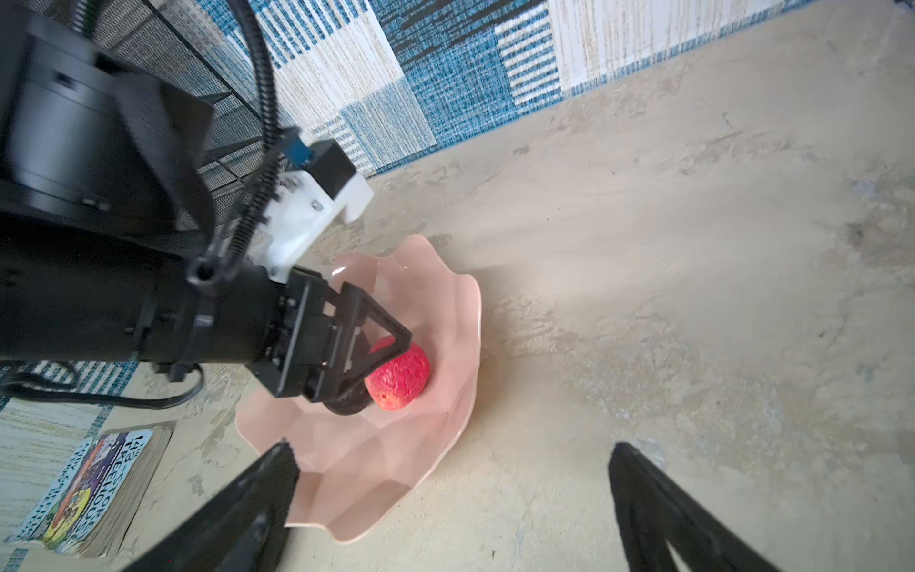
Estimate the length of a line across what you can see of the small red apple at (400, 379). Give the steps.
Physical span ≈ 5.3 cm
Edge pixels: (374, 399), (428, 360)
Span in pixels = √((428 - 374)² + (399 - 360)²) = 67 px
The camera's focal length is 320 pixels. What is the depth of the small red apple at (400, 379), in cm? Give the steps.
Depth = focal length · physical span / span in pixels = 320 · 5.3 / 67 = 25.3 cm
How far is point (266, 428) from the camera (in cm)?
30.2
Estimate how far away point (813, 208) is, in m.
0.249
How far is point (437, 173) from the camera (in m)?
0.495
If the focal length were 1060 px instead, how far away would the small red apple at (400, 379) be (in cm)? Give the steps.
Depth = focal length · physical span / span in pixels = 1060 · 5.3 / 67 = 83.9 cm
